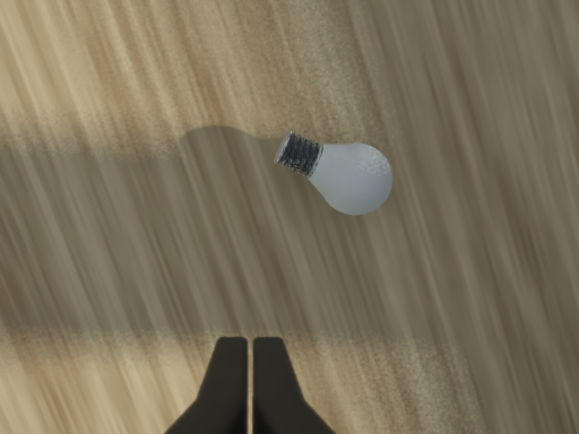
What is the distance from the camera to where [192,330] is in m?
0.222

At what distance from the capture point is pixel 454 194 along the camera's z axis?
22.2cm

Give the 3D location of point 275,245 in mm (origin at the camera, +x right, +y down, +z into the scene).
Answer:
(-6, 12, 219)

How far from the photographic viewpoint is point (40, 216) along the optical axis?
20.7cm

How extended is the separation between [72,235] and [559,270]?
199 mm

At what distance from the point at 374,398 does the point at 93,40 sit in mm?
185

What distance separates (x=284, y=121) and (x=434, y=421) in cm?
14.3

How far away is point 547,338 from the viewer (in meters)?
0.237

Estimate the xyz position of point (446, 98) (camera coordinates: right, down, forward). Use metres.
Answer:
(0.060, -0.046, 0.214)

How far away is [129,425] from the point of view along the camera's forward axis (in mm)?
227

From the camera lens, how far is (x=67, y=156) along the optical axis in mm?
204

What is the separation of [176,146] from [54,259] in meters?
0.068

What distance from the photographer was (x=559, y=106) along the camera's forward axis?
0.719 ft

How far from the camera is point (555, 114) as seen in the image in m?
0.220
